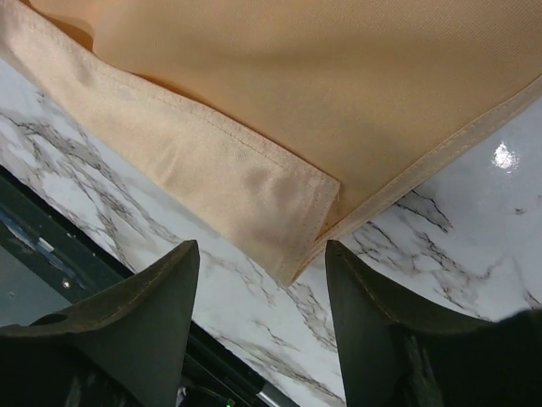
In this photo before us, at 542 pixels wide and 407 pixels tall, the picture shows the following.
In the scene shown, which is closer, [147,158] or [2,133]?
[147,158]

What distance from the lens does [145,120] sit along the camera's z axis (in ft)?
0.570

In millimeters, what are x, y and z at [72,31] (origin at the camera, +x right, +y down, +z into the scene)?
(-89, -77, 163)

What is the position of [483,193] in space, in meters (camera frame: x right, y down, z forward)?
(0.074, -0.004, 0.127)

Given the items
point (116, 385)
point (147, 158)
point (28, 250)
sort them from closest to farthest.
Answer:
point (116, 385) → point (147, 158) → point (28, 250)

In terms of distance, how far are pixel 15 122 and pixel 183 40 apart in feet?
0.555

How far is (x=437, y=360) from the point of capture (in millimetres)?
48

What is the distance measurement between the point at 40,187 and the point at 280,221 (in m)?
0.209

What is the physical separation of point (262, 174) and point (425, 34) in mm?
83

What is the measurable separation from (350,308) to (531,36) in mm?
88

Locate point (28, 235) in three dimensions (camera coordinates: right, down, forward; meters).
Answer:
(-0.223, 0.029, 0.339)

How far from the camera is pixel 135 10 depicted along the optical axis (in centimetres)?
13.6

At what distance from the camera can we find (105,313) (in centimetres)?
7.8

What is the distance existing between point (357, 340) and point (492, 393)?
2.11 inches

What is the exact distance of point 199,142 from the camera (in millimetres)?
169

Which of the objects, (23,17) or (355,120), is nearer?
(355,120)

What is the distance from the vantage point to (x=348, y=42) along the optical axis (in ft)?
0.389

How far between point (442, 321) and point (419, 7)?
87 millimetres

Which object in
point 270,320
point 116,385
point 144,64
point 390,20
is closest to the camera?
point 116,385

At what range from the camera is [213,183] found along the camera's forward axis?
0.570 ft

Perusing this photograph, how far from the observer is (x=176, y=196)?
0.606 feet

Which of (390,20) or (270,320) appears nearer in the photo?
(390,20)

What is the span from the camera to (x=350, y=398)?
0.338ft
